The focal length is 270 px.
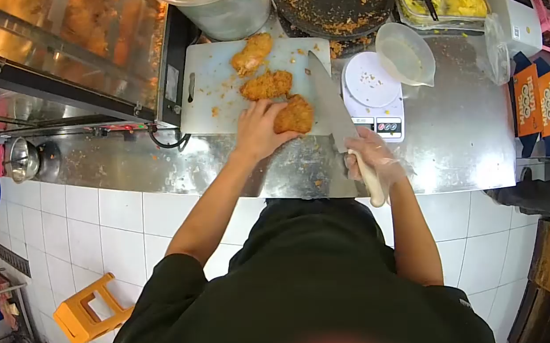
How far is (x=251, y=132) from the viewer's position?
494mm

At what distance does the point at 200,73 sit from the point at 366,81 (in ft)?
1.273

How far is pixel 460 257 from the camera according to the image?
52.14 inches

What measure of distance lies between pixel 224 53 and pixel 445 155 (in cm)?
58.4

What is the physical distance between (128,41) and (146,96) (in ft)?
0.470

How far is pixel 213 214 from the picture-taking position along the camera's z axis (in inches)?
17.84

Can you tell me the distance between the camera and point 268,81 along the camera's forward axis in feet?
1.865

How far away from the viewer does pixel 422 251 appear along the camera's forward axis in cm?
39.6

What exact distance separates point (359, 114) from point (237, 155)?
10.82 inches

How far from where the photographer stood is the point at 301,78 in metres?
0.580

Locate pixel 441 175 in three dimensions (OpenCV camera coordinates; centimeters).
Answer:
(39.3, 1.7, 55.1)

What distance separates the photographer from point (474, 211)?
4.338 feet

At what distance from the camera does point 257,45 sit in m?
0.568

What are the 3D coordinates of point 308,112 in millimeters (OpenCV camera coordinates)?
(70, -120, 551)

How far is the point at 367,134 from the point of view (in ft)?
1.672

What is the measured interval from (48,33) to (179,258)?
0.394m

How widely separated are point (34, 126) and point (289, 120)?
29.36 inches

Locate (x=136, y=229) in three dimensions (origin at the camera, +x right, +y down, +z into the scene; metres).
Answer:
(-0.908, 0.406, 1.619)
